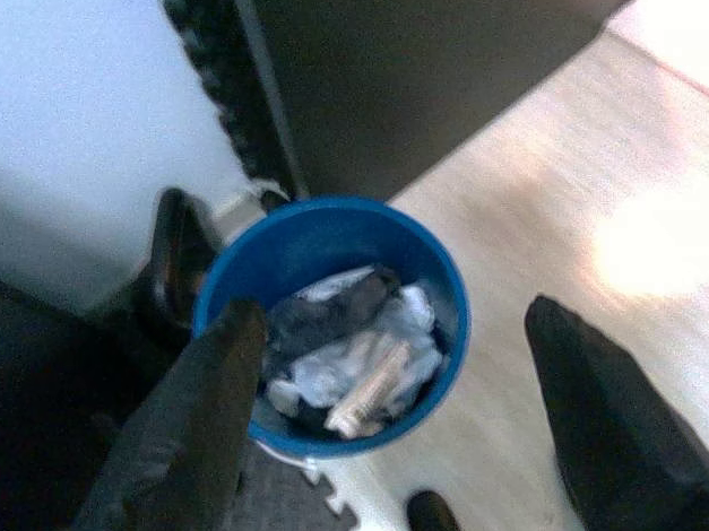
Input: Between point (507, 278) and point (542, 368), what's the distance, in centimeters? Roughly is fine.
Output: ~71 centimeters
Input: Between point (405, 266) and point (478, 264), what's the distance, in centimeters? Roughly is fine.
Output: ~22 centimeters
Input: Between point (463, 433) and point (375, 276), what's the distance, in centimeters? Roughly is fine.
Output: ~30 centimeters
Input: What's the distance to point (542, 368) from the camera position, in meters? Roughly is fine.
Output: ~0.10 meters
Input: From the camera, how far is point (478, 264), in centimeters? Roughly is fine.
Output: ~78 centimeters
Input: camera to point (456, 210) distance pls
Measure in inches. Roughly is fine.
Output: ~33 inches
